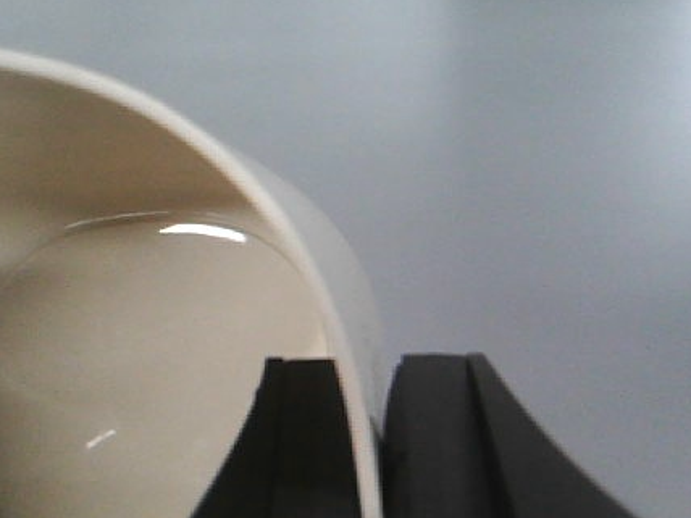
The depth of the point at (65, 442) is seventeen centimetres.
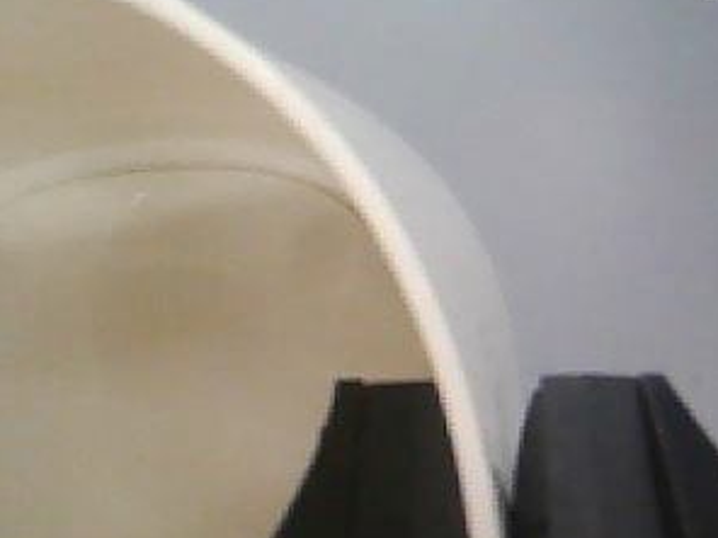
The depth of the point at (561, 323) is one hundred twenty-four centimetres.
